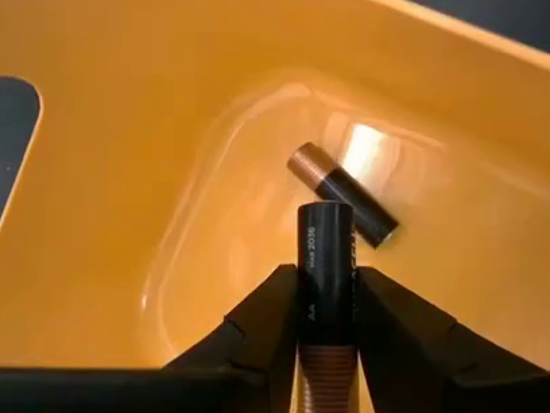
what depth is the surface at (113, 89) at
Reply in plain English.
It's about 147 millimeters away.
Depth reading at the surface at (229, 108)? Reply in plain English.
193 millimeters.
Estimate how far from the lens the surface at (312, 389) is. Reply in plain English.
Roughly 93 millimeters.
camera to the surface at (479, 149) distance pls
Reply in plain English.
164 millimeters or so.
